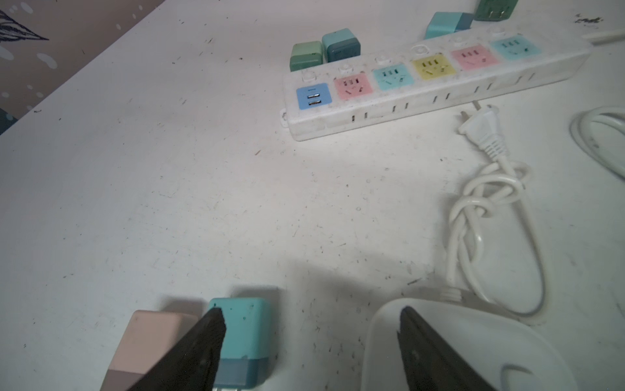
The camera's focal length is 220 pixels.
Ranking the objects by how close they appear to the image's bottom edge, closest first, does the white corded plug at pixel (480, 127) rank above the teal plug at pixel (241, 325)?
No.
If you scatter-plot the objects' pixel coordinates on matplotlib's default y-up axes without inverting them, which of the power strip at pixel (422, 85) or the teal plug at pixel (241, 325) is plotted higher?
The teal plug.
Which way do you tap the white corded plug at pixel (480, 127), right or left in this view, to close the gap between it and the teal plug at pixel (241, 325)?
Left.
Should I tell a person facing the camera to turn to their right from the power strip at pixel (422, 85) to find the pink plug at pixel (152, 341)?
Yes.
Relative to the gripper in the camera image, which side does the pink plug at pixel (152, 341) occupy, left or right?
Left.
